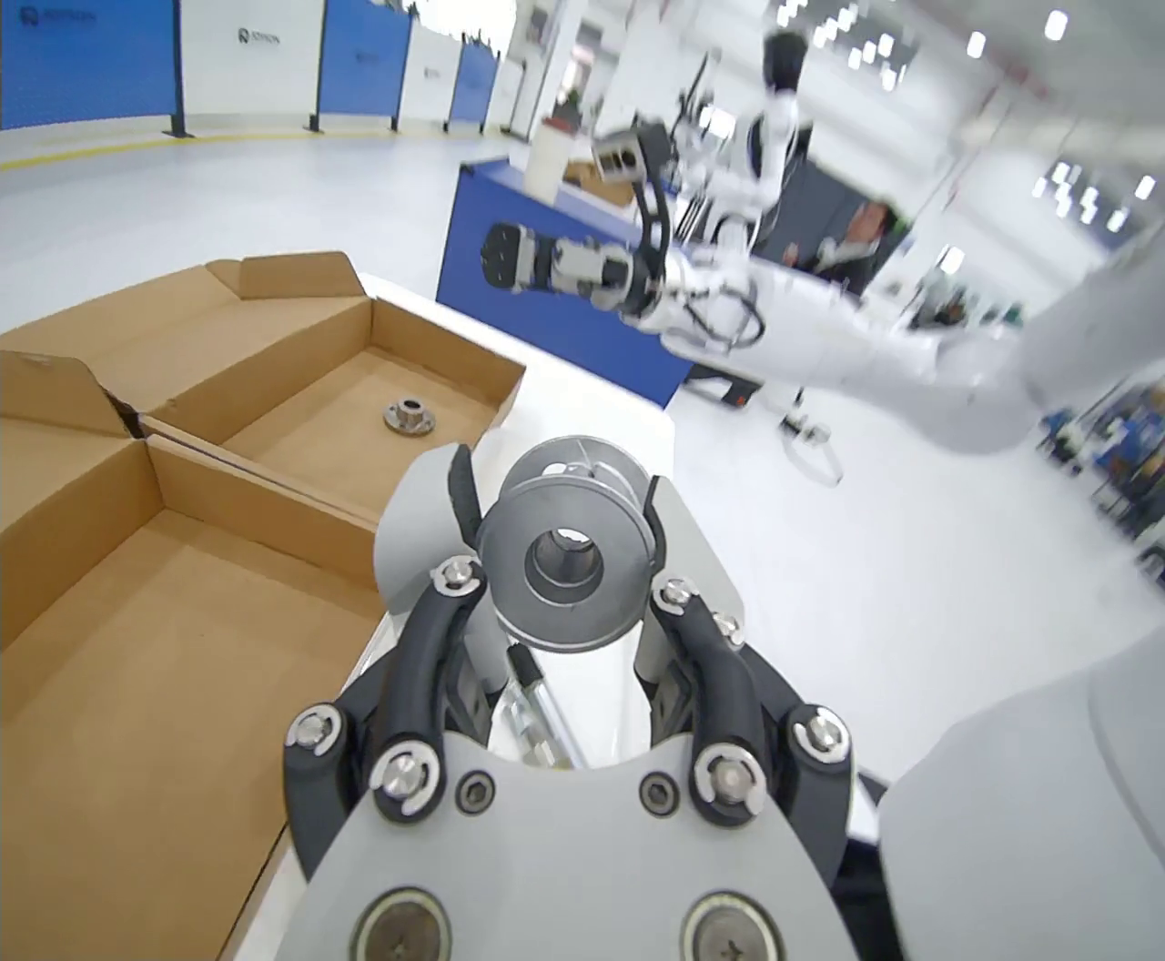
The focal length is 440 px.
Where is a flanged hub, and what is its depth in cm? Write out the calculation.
Position in the image: (406, 420)
Edge pixels: (384, 418), (434, 418)
Span in the image = 434 - 384 = 50 px
True span ≈ 5.4 cm
Distance = focal length × true span / span in the image = 440 × 5.4 / 50 = 47.5 cm
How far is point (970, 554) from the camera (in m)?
2.39
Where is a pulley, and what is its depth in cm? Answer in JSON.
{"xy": [565, 564], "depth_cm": 11.8}
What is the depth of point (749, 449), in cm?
234.0
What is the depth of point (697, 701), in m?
0.07
